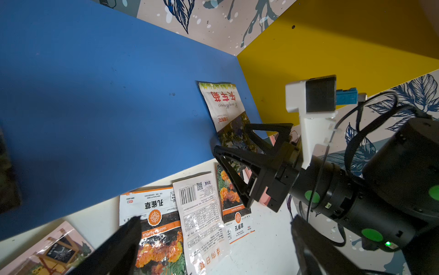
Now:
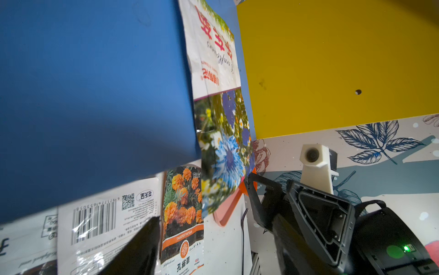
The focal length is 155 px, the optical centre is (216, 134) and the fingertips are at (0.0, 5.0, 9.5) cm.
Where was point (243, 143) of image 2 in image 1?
[250, 142]
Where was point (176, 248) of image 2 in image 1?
[232, 216]
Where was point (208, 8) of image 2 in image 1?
[216, 86]
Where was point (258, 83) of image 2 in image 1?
[260, 100]
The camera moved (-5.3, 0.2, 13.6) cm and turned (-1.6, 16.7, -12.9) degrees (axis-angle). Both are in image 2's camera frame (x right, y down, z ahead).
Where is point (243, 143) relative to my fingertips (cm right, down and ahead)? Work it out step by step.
In image 1: (250, 142)
Lens distortion: small
Corrected for the turn = (250, 142) rotated by (1.6, -16.7, 12.9) degrees = (203, 140)
Parallax in x = 203 - 243 = -40 px
Pixels from centre = 203 - 216 = -13 px
Depth = (focal length * move right - pixels from centre * move ahead) / parallax = (155 * (-5.3) - (-13) * 13.6) / (-40) = (-821.5 - (-176.8)) / (-40) = -644.7 / (-40) = 16.1 cm
Right of the camera = (x - centre x) * depth / focal length = (243 - 216) * 16.1 / 155 = 2.8 cm
Down from the camera = (y - centre y) * depth / focal length = (143 - 134) * 16.1 / 155 = 0.9 cm
Offset = (right, down, depth) - fingertips = (2.8, 0.9, 16.1) - (0.0, 5.0, 9.5) = (2.8, -4.1, 6.6) cm
Is that point where the fingertips would close? no
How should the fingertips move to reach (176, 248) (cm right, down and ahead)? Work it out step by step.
In image 1: (232, 216)
Lens distortion: small
Corrected for the turn = (232, 216) rotated by (1.6, -16.7, 12.9) degrees = (168, 209)
Parallax in y = 209 - 248 = -39 px
Pixels from centre = 209 - 134 = 75 px
Depth = (focal length * move down - pixels from centre * move ahead) / parallax = (155 * 0.2 - 75 * 13.6) / (-39) = (31 - 1020) / (-39) = -989 / (-39) = 25.4 cm
Right of the camera: about -6.6 cm
Down from the camera: about 17.5 cm
Offset = (right, down, depth) - fingertips = (-6.6, 17.5, 25.4) - (0.0, 5.0, 9.5) = (-6.6, 12.5, 15.9) cm
Is that point where the fingertips would close? no
